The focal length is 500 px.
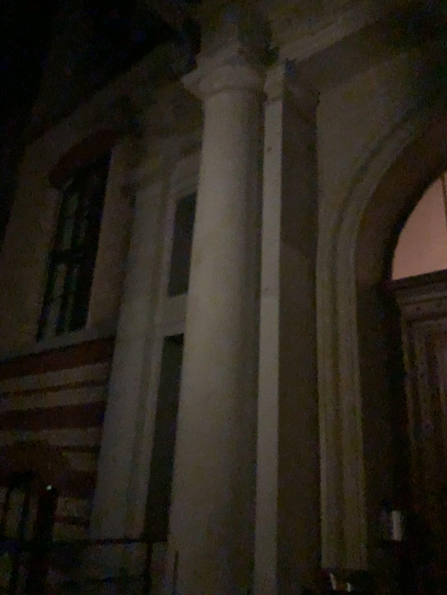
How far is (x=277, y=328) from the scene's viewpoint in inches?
161

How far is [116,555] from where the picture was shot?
3.03m

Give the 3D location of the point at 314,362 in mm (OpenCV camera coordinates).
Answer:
(756, 589, 4145)

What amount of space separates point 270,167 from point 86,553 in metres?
3.36

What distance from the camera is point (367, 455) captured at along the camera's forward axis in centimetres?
397

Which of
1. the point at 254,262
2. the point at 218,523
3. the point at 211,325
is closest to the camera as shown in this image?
the point at 218,523

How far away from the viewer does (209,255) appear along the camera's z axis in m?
4.14

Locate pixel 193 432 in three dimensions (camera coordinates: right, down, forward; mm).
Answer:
(-211, 1017, 3621)

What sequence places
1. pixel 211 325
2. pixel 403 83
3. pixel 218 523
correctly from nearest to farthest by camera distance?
pixel 218 523
pixel 211 325
pixel 403 83

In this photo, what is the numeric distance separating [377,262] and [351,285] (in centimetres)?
45

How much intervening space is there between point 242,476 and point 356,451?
95cm

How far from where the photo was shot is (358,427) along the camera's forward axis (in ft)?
13.0

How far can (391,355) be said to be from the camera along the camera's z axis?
4312mm

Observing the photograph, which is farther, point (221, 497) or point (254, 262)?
point (254, 262)

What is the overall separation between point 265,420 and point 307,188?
2.27 m

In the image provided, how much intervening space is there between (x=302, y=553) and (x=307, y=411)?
101 centimetres

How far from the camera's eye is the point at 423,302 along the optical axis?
14.6ft

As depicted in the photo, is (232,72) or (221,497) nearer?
(221,497)

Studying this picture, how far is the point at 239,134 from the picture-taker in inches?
177

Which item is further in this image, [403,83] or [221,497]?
[403,83]

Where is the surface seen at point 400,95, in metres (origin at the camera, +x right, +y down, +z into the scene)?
(1.59, -1.75, 4.48)

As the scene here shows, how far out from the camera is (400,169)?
177 inches

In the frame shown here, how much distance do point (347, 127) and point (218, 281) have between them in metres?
2.10
